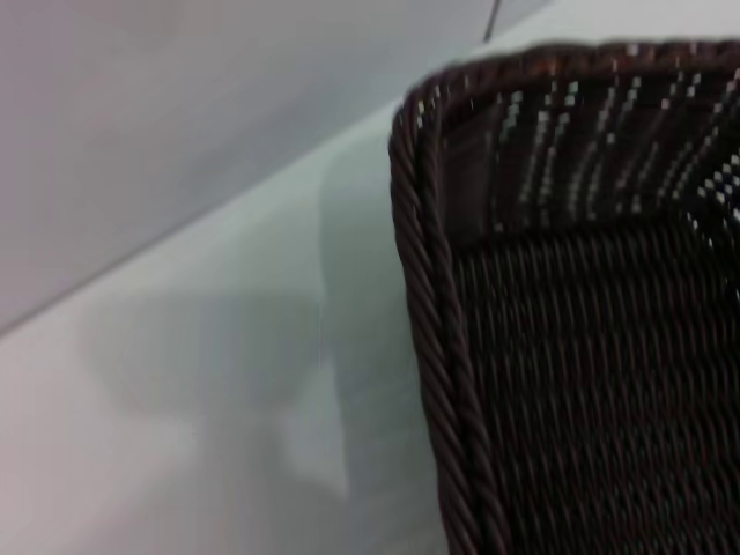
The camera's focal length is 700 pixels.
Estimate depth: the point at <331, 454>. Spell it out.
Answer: Fourteen inches.
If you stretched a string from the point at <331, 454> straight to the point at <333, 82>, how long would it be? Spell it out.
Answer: Seven inches.
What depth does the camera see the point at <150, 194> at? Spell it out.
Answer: Thirteen inches.
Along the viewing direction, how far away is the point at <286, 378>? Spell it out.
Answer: Fifteen inches.
